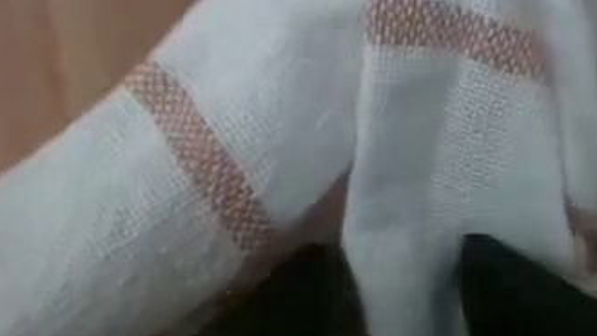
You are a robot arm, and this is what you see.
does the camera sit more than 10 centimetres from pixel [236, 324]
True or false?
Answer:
false
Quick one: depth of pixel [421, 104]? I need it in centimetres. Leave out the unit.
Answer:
9.1
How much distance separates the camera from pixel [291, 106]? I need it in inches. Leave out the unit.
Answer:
3.4
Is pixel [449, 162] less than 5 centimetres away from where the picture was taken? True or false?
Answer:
false
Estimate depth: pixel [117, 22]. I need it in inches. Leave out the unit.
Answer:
4.2
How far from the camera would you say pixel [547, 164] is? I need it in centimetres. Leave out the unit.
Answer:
9.8
